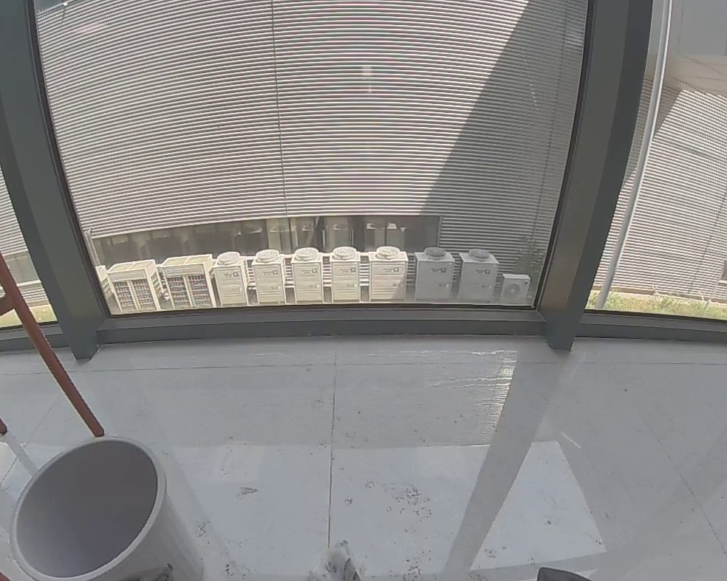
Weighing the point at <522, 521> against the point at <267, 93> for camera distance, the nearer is the point at <522, 521>.
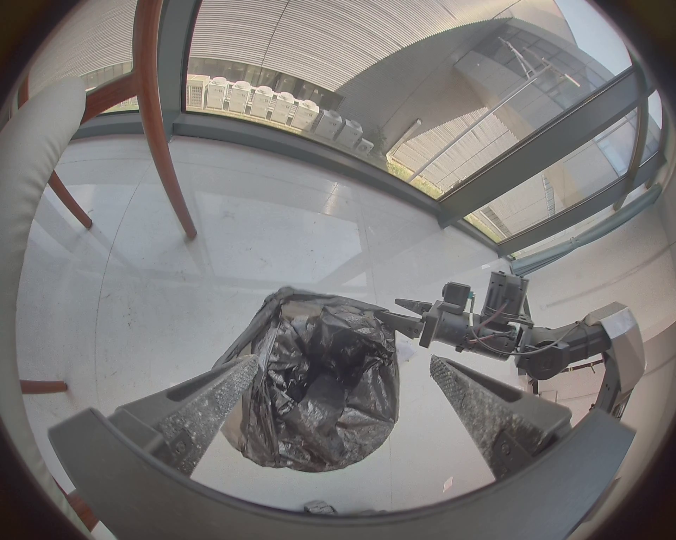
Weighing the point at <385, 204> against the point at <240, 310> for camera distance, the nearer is the point at <240, 310>.
